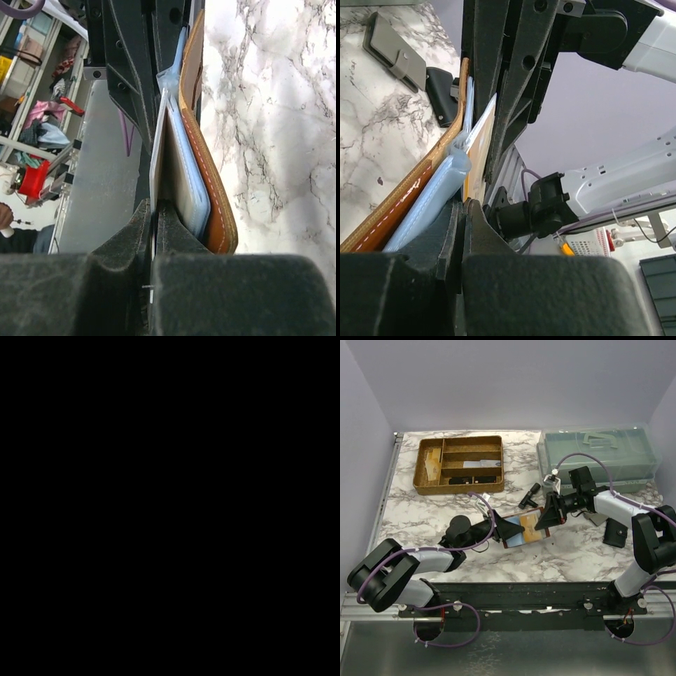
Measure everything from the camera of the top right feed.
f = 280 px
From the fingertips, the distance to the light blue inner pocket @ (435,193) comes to 0.05 metres.
